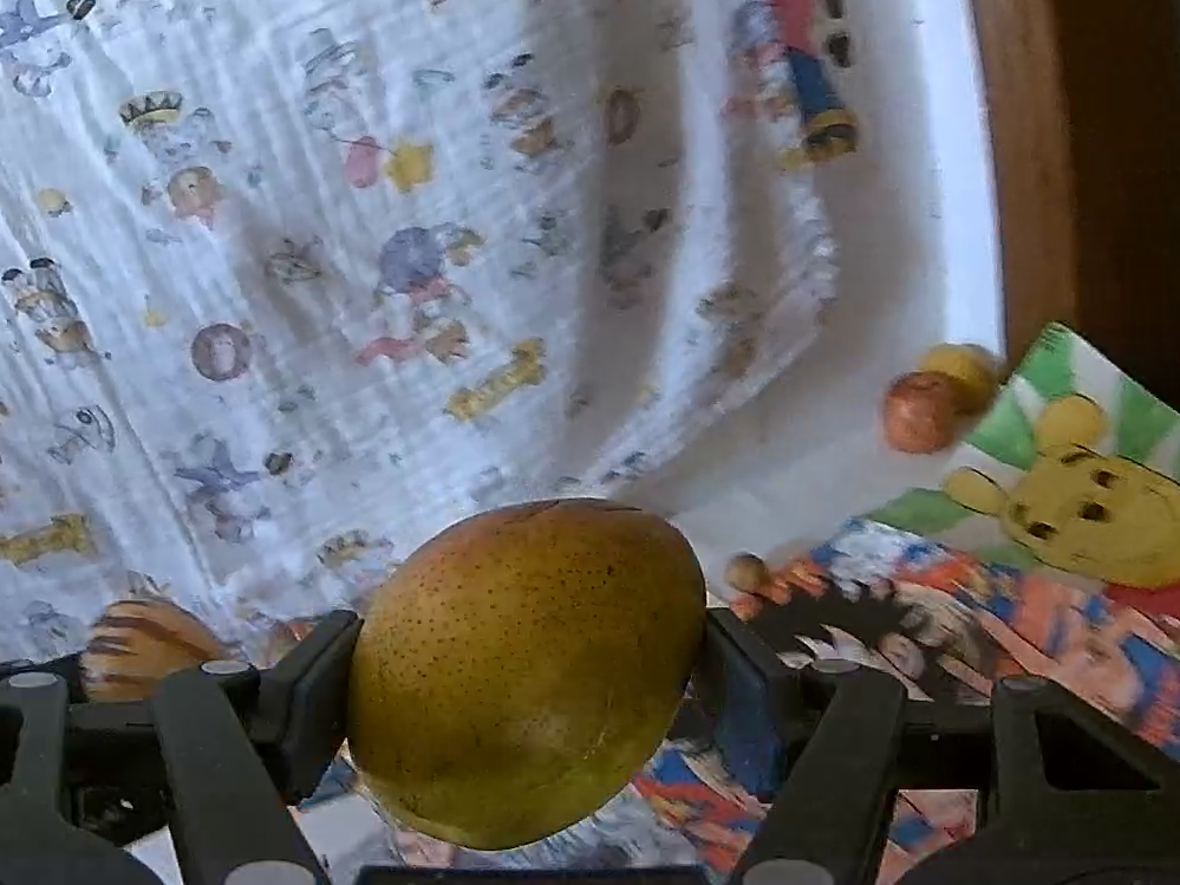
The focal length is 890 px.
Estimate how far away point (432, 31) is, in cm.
47.9
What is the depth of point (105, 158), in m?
0.441
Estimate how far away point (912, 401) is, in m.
0.658
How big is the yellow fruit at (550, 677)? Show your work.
Physical size: about 4.4 cm
Edges: (368, 616), (671, 718)
Size in pixels = sqrt((671 - 368)^2 + (718 - 616)^2) = 320 px
